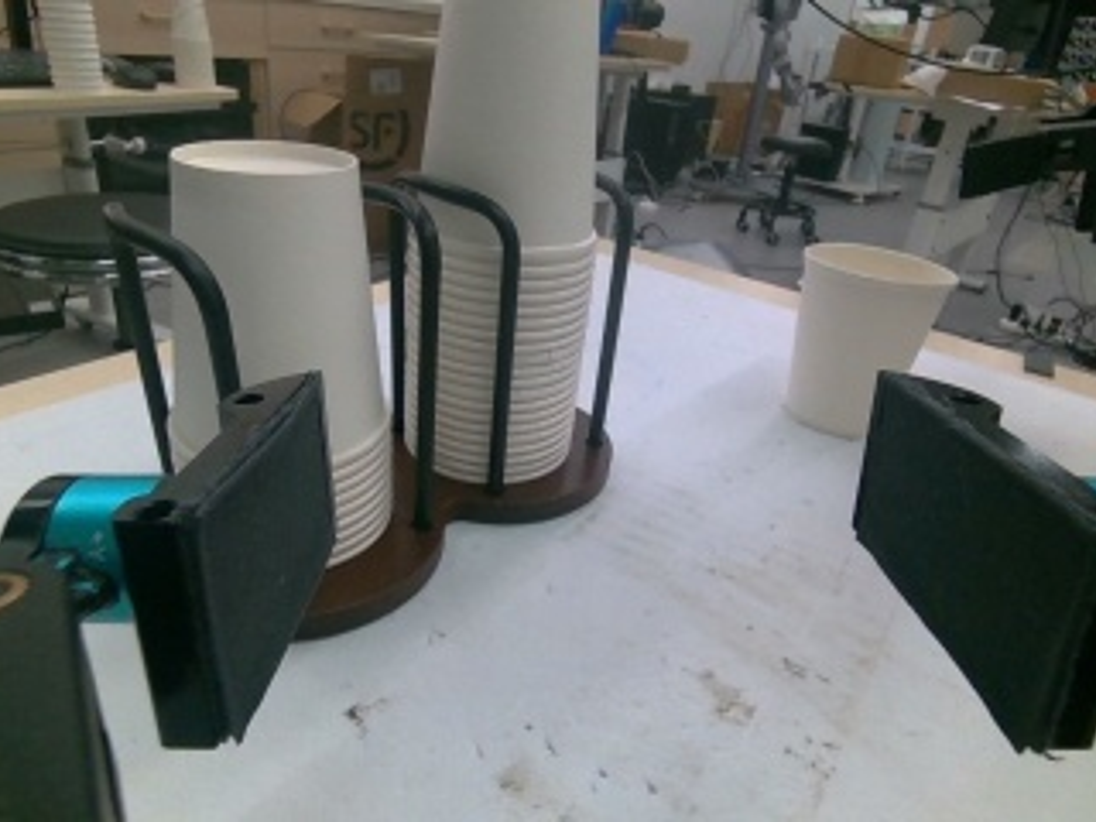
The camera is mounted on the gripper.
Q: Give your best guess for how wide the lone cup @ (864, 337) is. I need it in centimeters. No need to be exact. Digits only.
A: 6
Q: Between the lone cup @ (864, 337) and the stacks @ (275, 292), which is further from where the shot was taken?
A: lone cup
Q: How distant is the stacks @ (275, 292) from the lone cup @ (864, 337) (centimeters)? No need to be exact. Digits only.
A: 29
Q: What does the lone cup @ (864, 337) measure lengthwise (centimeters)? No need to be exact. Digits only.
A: 11
